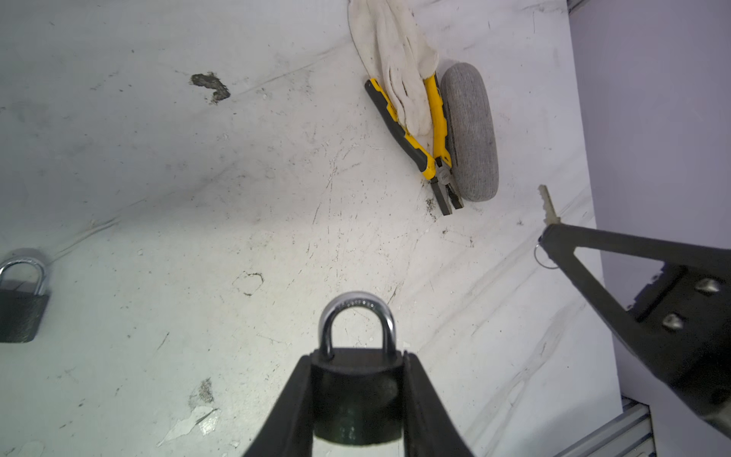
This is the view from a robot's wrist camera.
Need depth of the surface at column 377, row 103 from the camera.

11.4 inches

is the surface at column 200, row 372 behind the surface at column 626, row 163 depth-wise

no

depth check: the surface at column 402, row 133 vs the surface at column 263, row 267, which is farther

the surface at column 402, row 133

